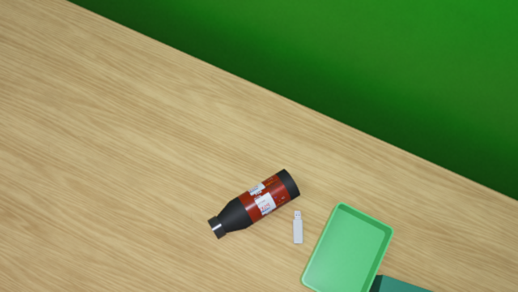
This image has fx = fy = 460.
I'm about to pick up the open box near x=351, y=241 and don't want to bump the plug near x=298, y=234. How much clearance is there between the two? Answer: 1.6 cm
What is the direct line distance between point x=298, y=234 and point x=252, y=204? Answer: 7.9 cm
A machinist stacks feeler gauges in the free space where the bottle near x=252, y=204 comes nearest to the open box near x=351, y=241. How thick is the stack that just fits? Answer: 4.9 cm
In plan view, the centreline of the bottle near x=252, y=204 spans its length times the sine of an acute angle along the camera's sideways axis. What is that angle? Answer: 57 degrees
